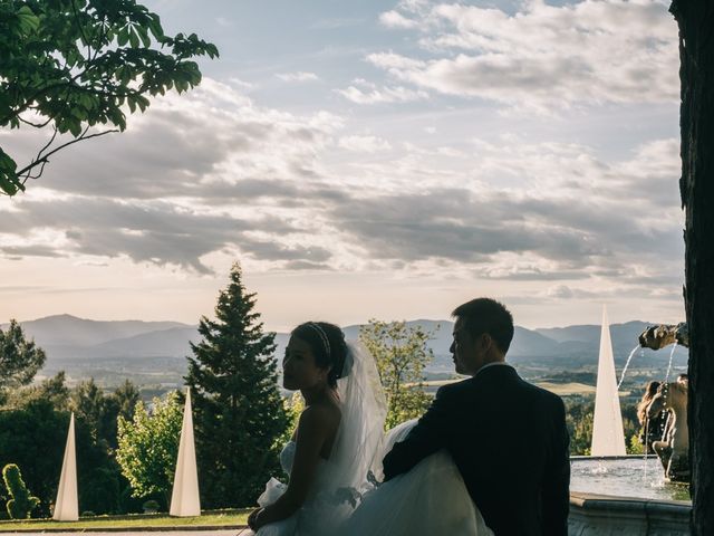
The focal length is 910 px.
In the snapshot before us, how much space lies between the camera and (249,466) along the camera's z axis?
144 feet

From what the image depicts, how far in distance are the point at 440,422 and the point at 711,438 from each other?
105 centimetres

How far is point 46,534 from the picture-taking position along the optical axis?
19.4m

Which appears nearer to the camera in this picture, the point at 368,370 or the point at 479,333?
the point at 479,333

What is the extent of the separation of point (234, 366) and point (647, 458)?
3802 centimetres

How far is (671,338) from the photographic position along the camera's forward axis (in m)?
8.87

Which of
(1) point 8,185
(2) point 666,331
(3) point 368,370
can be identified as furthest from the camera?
(2) point 666,331

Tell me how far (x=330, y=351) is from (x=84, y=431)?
5353 cm

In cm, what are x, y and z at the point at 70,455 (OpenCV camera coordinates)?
(-857, 560, 2741)

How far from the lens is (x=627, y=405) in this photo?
71.6m

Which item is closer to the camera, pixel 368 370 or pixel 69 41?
pixel 368 370

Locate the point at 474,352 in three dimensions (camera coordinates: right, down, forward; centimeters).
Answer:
(45, 32, 349)

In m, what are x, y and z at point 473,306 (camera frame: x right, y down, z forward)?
(0.45, 0.15, 3.49)

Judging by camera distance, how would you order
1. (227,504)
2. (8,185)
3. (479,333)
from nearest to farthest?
(479,333) < (8,185) < (227,504)

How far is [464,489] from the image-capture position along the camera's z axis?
3.43m

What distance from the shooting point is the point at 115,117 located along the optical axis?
7.61m

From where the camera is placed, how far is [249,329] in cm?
4947

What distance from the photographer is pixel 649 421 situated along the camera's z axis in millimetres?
9297

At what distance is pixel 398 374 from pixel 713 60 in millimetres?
39675

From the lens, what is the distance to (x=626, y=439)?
151ft

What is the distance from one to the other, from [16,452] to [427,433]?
51.2 m

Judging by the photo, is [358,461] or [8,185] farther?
[8,185]

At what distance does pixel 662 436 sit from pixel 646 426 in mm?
250
